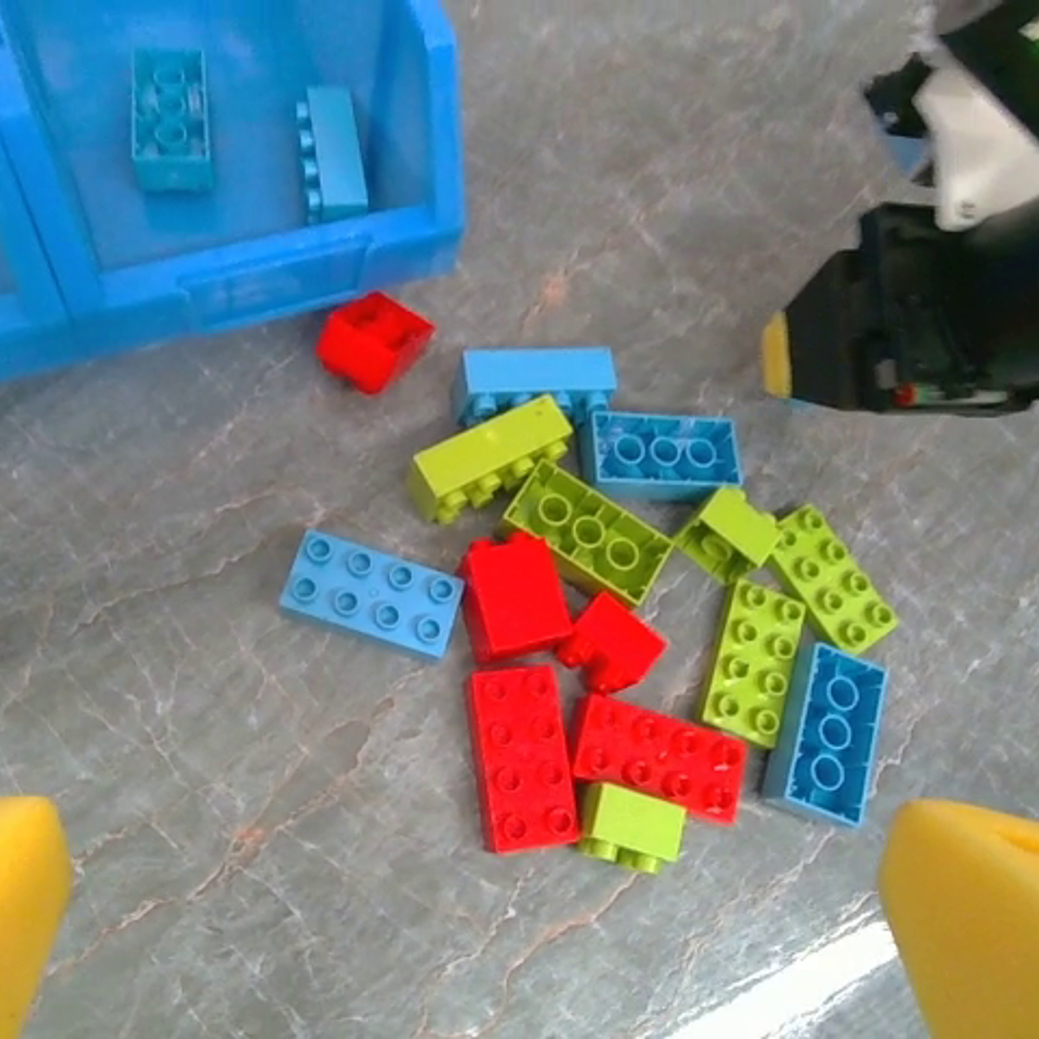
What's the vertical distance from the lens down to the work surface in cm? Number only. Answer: 32.9
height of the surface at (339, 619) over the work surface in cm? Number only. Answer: 1.9
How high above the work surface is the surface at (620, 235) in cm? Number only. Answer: 0.0
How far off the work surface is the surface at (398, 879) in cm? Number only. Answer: 0.0
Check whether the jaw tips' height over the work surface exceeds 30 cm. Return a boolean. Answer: false
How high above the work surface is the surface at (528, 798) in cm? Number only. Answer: 1.9
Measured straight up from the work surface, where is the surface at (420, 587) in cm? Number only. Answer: 1.9
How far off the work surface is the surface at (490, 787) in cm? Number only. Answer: 1.9
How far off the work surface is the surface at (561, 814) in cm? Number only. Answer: 2.0
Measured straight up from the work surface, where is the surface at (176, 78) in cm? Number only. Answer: 2.4
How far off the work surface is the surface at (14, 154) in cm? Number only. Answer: 10.2
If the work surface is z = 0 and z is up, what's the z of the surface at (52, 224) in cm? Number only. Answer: 8.3
